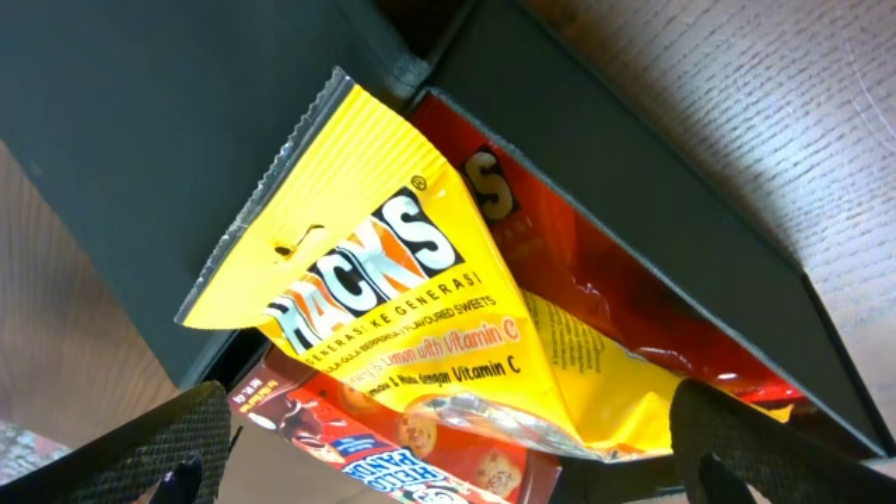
Would moving the gripper 20 mm in its pointing direction leave it still before the yellow packet @ column 408, row 300? Write 1 for yes and 0 for no. Answer: 1
In which lateral direction, left or right, does the Hello Panda box @ column 399, row 462 sit relative to the gripper? Answer: Left, I think.
State the up/down offset of the yellow packet @ column 408, row 300 from the gripper's pointing line in the gripper's frame. A rough figure will do. Answer: Estimate: 9 mm up.
What left-right shift would put the TCP in line with the yellow packet @ column 408, row 300? A rough figure will do. Answer: That's 10 mm to the left.
How far must the jaws travel forward to reach the level of the Hello Panda box @ column 399, row 462? A rough figure will do. Answer: 64 mm forward.
